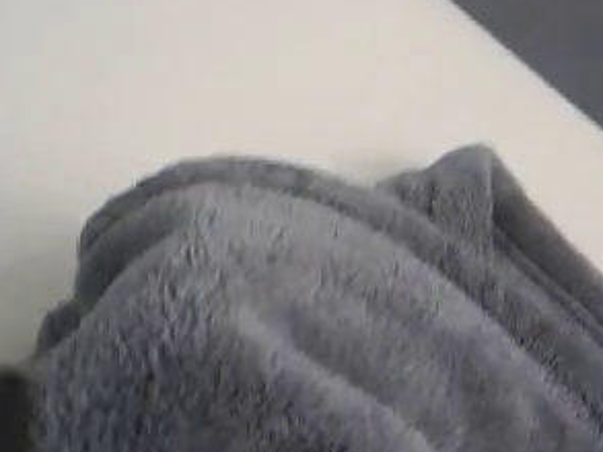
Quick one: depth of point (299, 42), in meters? 0.417 meters
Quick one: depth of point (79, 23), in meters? 0.398 meters
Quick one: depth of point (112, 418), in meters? 0.190 meters
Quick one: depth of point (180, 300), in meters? 0.204 meters
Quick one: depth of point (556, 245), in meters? 0.367 meters
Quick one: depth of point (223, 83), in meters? 0.394 meters
